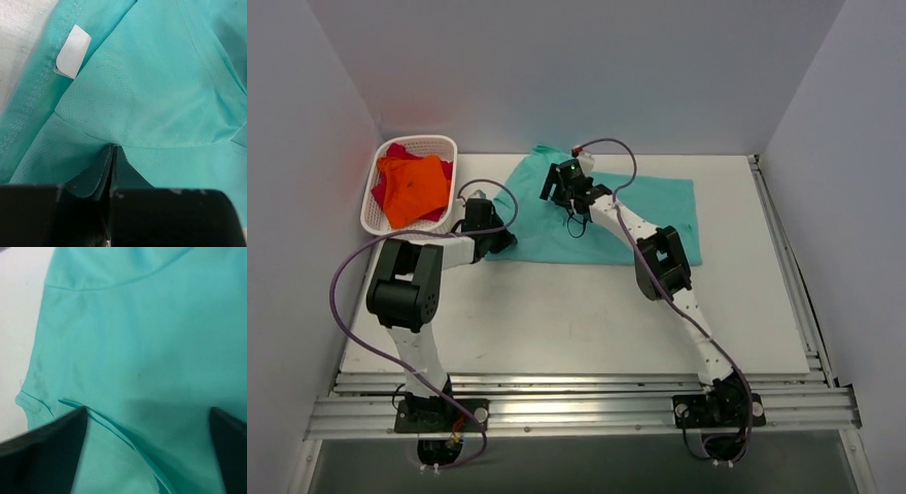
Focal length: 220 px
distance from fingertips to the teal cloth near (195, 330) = 7 cm
